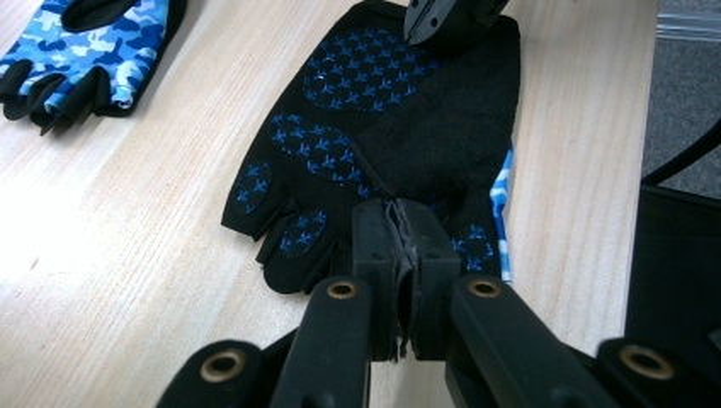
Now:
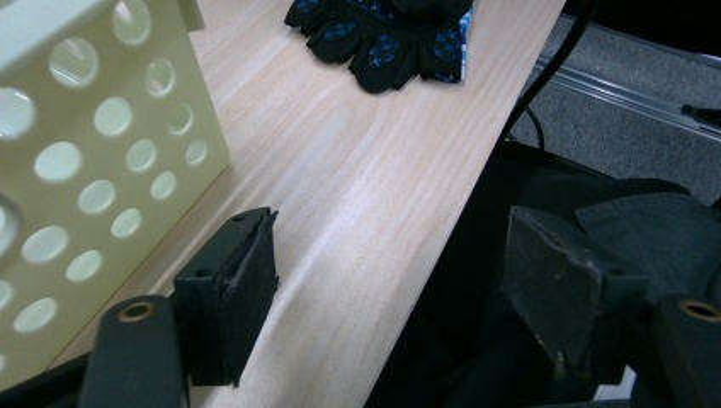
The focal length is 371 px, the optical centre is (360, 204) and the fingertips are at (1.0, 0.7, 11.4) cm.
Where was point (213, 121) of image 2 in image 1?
out of view
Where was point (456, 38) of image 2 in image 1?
[485, 236]
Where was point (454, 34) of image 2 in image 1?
[481, 231]
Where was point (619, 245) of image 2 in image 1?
out of view
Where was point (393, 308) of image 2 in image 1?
out of view
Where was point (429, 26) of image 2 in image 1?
[443, 206]
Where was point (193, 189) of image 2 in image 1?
out of view
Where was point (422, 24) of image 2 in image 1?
[432, 203]
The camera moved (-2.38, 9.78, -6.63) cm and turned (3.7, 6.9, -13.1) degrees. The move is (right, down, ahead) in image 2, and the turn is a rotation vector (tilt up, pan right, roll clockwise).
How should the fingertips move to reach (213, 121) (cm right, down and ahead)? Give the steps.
In image 1: out of view, so can't triangulate
Depth by eye ≈ 12.0 cm
Right of the camera = (x − centre x) × depth ÷ focal length = (213 − 360) × 12.0 ÷ 371 = -4.8 cm
Down from the camera = (y − centre y) × depth ÷ focal length = (121 − 204) × 12.0 ÷ 371 = -2.7 cm
Offset = (right, down, depth) − fingertips = (-4.8, -2.7, 12.0) − (1.0, 0.7, 11.4) = (-5.8, -3.4, 0.6) cm
Would the fingertips close on that exact spot? no
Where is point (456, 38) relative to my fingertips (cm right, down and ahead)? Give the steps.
In image 1: (485, 236)
Lens distortion: small
Corrected for the turn = (485, 236) rotated by (-3.7, -6.9, 13.1) degrees = (425, 281)
Shift in y = 281 − 38 = 243 px
Pixels from centre = 281 − 204 = 77 px
Depth = (focal length × move down − pixels from centre × move ahead) ÷ shift = (371 × 9.78 − 77 × (-6.63)) ÷ 243 = (3628.38 − (-510.51)) ÷ 243 = 4138.89 ÷ 243 = 17.0 cm
Right of the camera = (x − centre x) × depth ÷ focal length = (456 − 360) × 17.0 ÷ 371 = 4.4 cm
Down from the camera = (y − centre y) × depth ÷ focal length = (38 − 204) × 17.0 ÷ 371 = -7.6 cm
Offset = (right, down, depth) − fingertips = (4.4, -7.6, 17.0) − (1.0, 0.7, 11.4) = (3.4, -8.3, 5.6) cm
Would the fingertips close on that exact spot? no
